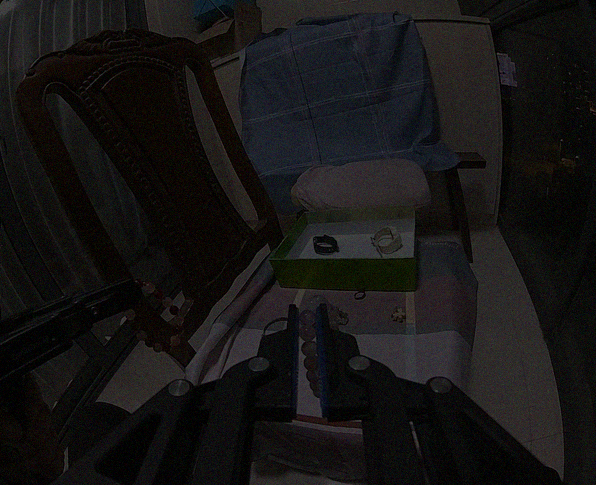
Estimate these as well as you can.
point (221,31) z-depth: 1.06 meters
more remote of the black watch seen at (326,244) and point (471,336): the black watch seen at (326,244)
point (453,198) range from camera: 0.96 meters
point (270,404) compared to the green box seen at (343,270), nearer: point (270,404)
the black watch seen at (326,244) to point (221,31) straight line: 1.35 meters
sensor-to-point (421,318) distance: 0.37 meters
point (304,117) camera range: 1.15 meters
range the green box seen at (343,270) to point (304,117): 0.95 meters
